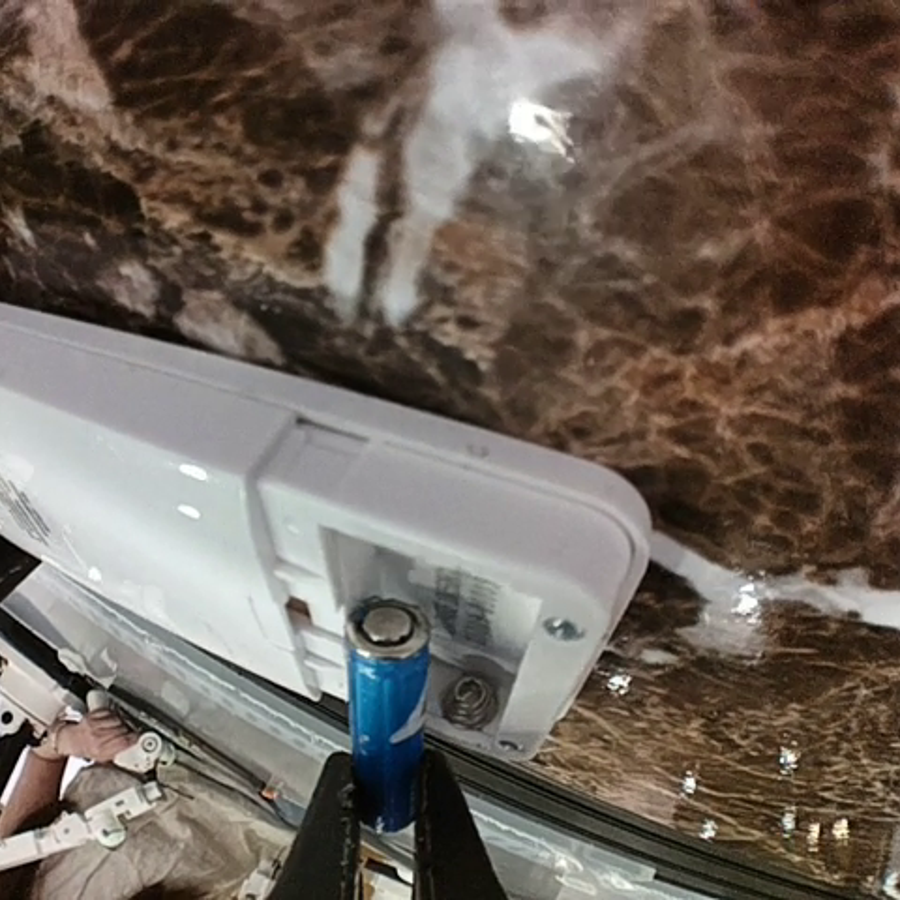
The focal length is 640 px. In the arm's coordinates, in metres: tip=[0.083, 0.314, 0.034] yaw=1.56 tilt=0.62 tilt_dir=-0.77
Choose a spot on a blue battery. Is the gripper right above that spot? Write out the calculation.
Blue battery: at (387, 629)
Where the gripper would land: (385, 777)
Error right in the picture ≈ -0.003 m
Error up in the picture ≈ 0.039 m
Picture right, in the arm's axes = (cos(yaw), sin(yaw)) = (cos(1.56), sin(1.56)) = (0.011, 1.000)
Picture up, in the arm's axes = (-sin(yaw), cos(yaw)) = (-1.000, 0.011)
Move = error right × picture right + error up × picture up = -0.003 × (0.011, 1.000) + 0.039 × (-1.000, 0.011) = (-0.039, -0.003) m
New position = tip + move = (0.083, 0.314) + (-0.039, -0.003) = (0.044, 0.311) m
Length of the move = √((-0.039)² + (-0.003)²) = 0.039 m
Lined up (within 0.02 m)? 0.039 ≥ 0.02, so no
